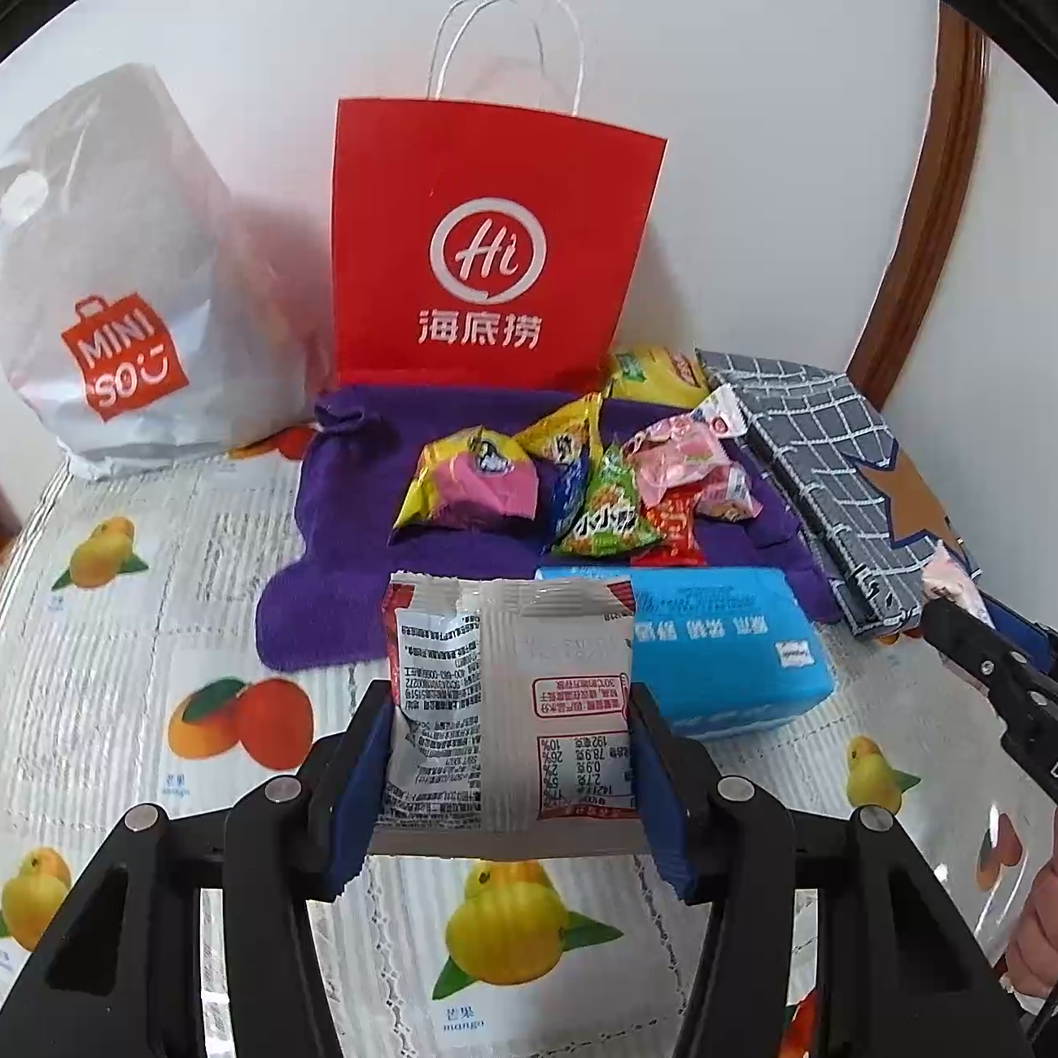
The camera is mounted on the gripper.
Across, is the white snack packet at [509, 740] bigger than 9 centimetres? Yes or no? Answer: No.
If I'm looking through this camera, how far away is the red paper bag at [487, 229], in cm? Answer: 29.6 centimetres.
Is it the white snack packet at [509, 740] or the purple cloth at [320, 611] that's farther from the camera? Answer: The purple cloth.
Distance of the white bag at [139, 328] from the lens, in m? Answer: 0.240 metres.
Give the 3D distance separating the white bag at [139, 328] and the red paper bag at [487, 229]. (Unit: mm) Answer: 252 millimetres.
